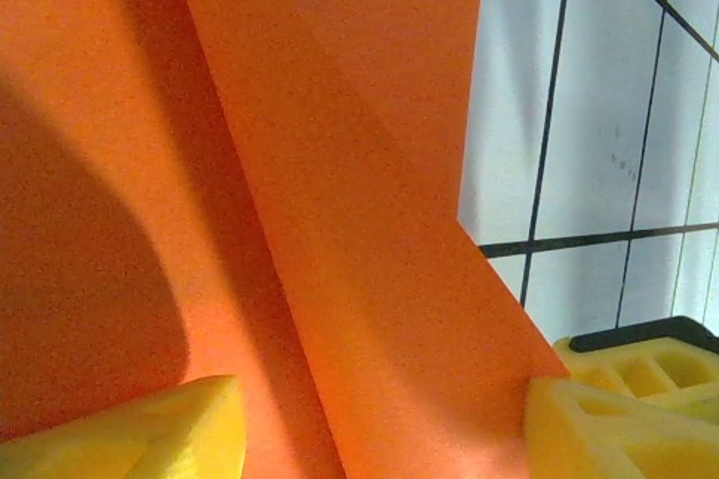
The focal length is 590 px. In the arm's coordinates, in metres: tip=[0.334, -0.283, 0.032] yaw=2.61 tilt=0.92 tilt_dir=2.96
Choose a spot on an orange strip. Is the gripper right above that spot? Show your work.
Orange strip: pixel (423, 352)
Where the gripper would land: (378, 404)
Error right in the image ≈ 0.002 m
Error up in the image ≈ 0.010 m
Image right, in the arm's axes = (cos(yaw), sin(yaw)) = (cos(2.61), sin(2.61)) = (-0.862, 0.507)
Image up, in the arm's axes = (-sin(yaw), cos(yaw)) = (-0.507, -0.862)
Move = error right × image right + error up × image up = 0.002 × (-0.862, 0.507) + 0.010 × (-0.507, -0.862) = (-0.007, -0.008) m
Target = tip + move = (0.334, -0.283) + (-0.007, -0.008) = (0.327, -0.291) m
Length of the move = √((-0.007)² + (-0.008)²) = 0.011 m
Lined up (within 0.02 m)? 0.011 < 0.02, so yes
